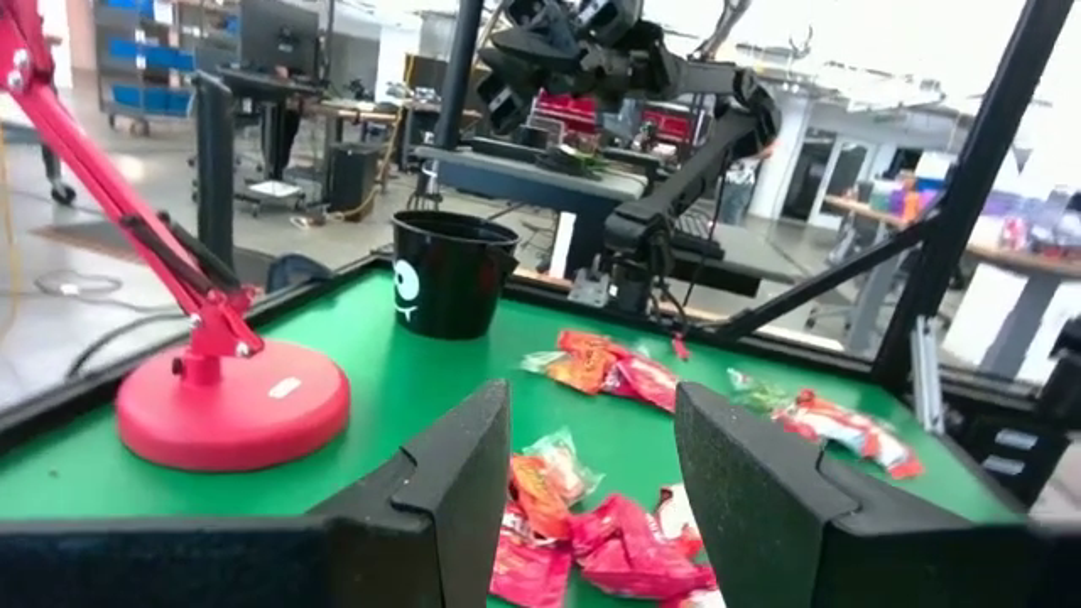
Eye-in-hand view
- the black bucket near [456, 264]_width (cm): 12
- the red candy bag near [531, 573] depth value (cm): 30
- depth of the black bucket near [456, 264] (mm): 560
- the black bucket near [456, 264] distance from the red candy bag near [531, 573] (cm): 33
